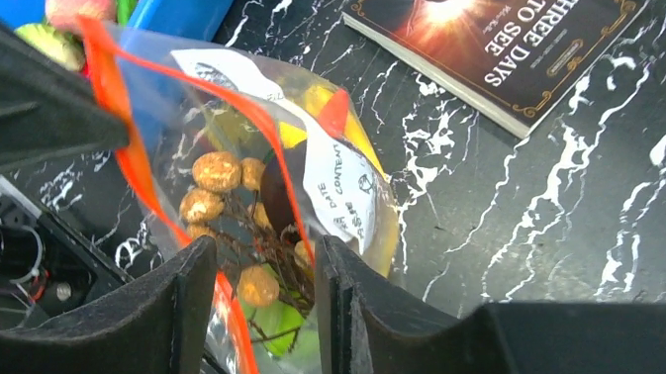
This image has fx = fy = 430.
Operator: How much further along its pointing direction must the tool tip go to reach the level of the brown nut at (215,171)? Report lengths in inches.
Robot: 2in
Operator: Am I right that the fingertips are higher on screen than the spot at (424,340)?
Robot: Yes
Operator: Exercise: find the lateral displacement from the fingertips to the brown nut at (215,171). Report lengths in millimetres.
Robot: Left: 24mm
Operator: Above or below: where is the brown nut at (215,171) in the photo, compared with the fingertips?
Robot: Above
